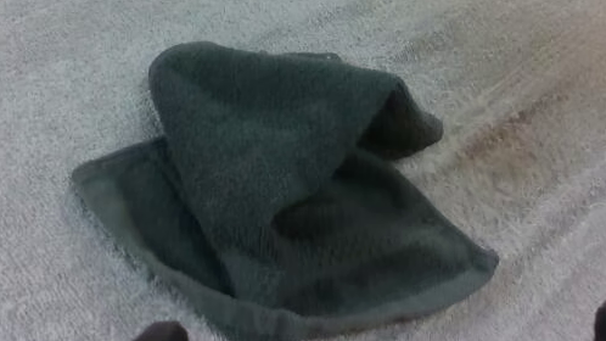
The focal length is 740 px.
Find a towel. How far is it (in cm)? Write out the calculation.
Location: (270, 207)
Endpoints: (151, 67), (432, 311)
Size in pixels = √((432 - 151)² + (311 - 67)²) = 372 px
Real size ≈ 18.6 cm
Depth = focal length × real size / size in pixels = 740 × 18.6 / 372 = 37.0 cm
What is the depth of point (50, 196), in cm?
33.4
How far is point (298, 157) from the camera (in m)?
0.37
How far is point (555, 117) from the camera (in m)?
0.43
